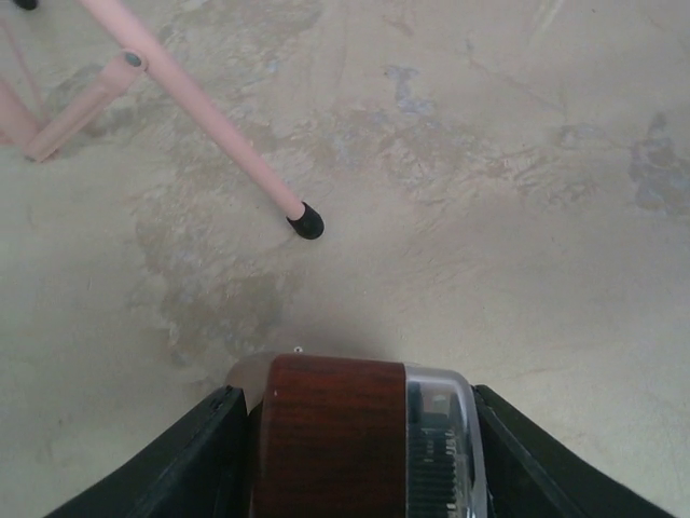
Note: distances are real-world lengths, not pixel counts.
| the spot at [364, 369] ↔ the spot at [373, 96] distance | 32.8 cm. |
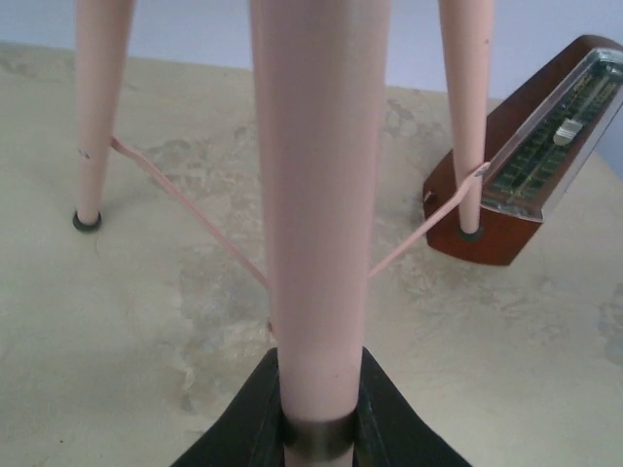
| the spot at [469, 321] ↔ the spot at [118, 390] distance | 28.3 cm. |
